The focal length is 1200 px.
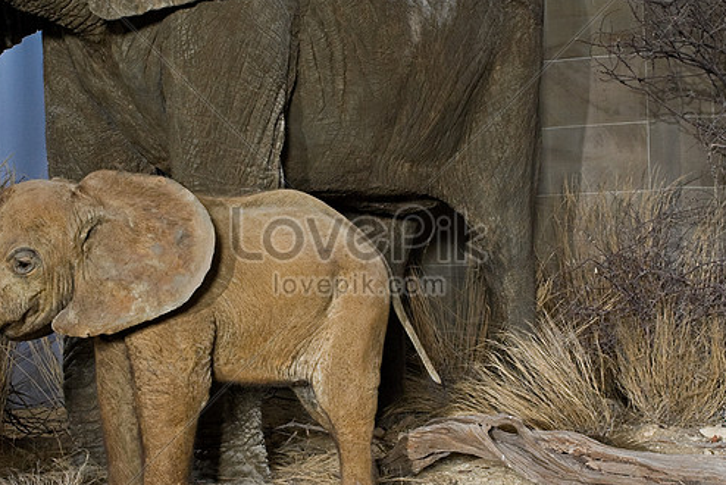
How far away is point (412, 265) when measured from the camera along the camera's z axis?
524 centimetres

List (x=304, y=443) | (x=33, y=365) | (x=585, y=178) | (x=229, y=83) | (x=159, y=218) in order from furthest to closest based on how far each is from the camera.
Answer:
1. (x=585, y=178)
2. (x=33, y=365)
3. (x=304, y=443)
4. (x=229, y=83)
5. (x=159, y=218)

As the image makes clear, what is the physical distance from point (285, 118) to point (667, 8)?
3347mm

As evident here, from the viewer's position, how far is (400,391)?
471 cm

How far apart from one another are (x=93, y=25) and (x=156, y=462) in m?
1.26

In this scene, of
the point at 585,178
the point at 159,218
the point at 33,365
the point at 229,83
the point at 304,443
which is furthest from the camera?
the point at 585,178

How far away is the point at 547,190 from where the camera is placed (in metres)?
7.14

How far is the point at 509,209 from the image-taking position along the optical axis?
15.1ft

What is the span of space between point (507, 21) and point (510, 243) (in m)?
0.84

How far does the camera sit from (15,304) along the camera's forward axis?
8.32ft

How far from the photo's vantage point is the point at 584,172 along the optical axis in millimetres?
7150

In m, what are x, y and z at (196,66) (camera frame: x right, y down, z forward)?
(-0.45, -0.47, 3.24)

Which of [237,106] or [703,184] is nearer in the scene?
[237,106]

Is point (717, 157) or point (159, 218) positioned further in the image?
point (717, 157)

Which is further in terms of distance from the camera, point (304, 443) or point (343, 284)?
point (304, 443)

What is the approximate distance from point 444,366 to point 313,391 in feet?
6.68

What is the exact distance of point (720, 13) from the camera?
5987mm

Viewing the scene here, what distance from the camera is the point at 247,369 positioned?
9.22ft

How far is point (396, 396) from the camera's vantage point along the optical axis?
4659mm

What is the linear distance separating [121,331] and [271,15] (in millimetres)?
1084

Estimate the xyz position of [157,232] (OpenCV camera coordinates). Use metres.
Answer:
(-0.45, -0.02, 2.62)

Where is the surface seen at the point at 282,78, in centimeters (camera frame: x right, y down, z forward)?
(-22, -46, 336)

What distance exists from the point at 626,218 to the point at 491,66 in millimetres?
1667
